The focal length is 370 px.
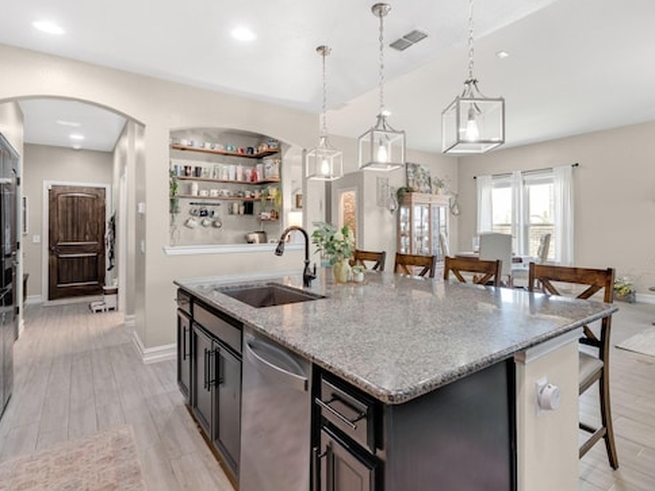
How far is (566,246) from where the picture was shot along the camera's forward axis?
20.9 feet

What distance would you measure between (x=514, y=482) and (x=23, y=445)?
2754mm

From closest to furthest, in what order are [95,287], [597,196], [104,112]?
[104,112] → [597,196] → [95,287]

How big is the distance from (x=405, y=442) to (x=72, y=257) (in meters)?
7.75

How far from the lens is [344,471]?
109cm

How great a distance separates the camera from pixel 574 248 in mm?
6333

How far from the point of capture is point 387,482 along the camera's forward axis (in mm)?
967

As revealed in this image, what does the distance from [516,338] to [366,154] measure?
6505 mm

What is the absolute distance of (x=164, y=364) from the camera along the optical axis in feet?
12.4

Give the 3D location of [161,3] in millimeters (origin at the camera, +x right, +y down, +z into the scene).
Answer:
(-1075, -1598, 2522)

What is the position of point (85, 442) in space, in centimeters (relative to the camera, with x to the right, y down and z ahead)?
(-144, 119, 248)

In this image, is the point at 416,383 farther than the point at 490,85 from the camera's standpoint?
No

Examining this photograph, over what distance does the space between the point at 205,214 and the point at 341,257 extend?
3335mm

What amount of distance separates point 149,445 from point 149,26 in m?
2.84

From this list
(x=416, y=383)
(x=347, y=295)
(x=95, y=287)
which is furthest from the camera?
(x=95, y=287)

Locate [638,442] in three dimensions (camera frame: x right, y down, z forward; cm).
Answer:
(185, 117, 209)

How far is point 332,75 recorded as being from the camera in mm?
3551

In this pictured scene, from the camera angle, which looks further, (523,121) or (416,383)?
(523,121)

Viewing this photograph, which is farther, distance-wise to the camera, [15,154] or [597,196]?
[597,196]

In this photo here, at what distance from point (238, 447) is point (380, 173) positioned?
588 cm

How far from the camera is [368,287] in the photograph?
2344 mm

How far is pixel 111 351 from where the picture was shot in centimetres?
422

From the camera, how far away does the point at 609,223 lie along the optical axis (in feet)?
19.3
